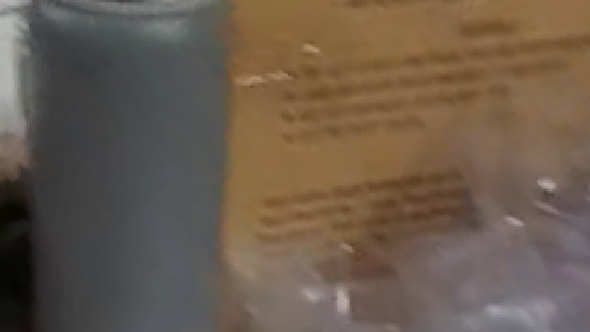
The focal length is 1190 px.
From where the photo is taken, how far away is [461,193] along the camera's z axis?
618mm

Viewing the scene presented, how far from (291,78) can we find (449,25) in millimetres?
83

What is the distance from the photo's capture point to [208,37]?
1.515 ft

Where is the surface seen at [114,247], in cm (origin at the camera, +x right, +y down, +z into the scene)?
(-7.7, 3.5, 50.8)

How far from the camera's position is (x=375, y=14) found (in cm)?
56.1

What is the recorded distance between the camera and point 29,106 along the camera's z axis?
0.492 m

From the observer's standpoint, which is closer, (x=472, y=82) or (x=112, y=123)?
(x=112, y=123)

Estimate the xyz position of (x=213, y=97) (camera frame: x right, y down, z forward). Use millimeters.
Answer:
(-33, -27, 479)

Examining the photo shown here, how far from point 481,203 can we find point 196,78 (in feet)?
0.687

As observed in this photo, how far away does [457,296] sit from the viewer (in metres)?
0.575

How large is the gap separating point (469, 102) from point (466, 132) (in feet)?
0.054

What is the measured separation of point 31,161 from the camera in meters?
0.493

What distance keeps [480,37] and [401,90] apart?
0.153 feet

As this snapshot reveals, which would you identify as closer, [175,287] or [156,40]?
[156,40]

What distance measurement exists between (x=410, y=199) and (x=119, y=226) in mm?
172

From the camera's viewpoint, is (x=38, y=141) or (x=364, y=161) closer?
(x=38, y=141)

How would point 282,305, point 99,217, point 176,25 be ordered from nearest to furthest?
point 176,25, point 99,217, point 282,305

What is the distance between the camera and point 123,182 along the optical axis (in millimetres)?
492

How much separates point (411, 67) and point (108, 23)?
7.32 inches

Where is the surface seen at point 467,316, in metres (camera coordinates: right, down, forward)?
(0.081, 0.070, 0.567)

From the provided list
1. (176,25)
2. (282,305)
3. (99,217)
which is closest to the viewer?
(176,25)

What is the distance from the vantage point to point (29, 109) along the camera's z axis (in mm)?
489

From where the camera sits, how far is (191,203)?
0.505 meters
